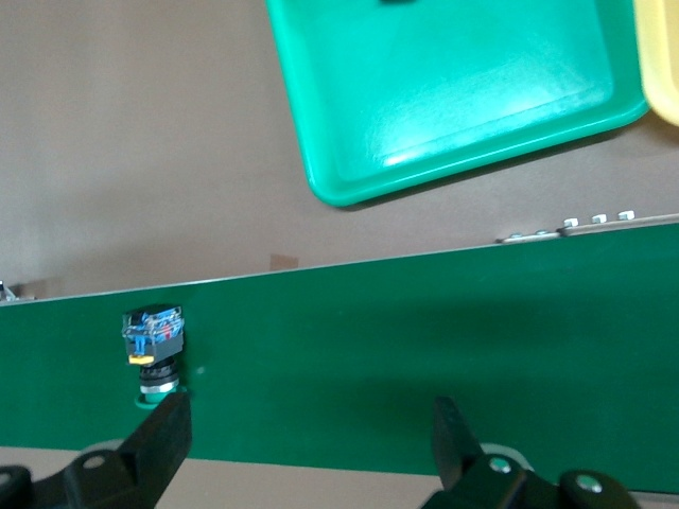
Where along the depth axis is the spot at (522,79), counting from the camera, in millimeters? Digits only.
302
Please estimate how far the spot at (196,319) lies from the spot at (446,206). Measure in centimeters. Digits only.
22.2
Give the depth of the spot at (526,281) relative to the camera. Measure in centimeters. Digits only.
24.8
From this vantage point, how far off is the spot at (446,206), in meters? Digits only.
0.329
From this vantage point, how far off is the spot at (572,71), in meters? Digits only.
0.290
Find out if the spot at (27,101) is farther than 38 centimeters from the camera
Yes
